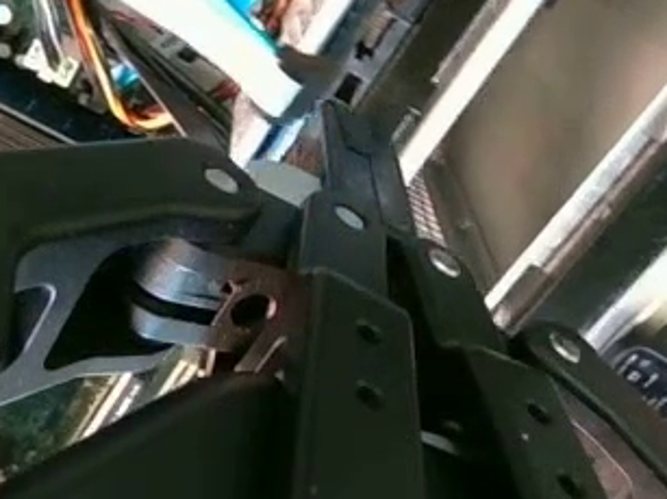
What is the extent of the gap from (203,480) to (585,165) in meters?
0.226

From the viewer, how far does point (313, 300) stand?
0.094 metres

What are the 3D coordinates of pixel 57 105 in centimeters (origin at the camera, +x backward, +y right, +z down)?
(-35.1, -11.5, -6.0)

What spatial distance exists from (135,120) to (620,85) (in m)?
0.179

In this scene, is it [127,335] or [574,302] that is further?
[574,302]

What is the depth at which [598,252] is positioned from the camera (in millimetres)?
226

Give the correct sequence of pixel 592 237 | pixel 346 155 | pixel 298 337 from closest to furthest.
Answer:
pixel 298 337, pixel 346 155, pixel 592 237

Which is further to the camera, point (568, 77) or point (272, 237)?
point (568, 77)

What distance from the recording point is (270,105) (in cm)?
15.9

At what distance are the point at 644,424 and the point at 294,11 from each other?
0.193m

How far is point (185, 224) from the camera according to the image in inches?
4.27

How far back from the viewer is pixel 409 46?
217 mm

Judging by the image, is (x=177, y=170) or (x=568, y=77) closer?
(x=177, y=170)

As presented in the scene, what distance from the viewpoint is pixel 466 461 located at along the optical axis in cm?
9.3

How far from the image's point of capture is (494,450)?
0.293 feet

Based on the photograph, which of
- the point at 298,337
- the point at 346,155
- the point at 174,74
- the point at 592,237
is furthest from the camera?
the point at 174,74

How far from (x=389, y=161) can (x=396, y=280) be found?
0.033 m

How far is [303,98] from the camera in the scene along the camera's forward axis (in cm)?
16.1

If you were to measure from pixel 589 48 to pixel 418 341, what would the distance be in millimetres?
223

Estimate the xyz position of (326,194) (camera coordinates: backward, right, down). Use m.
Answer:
(-0.130, -0.001, -0.008)

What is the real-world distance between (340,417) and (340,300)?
0.020 meters

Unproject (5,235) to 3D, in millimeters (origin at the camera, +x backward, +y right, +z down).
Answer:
(-84, -33, -1)

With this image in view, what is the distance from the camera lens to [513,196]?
0.309 metres
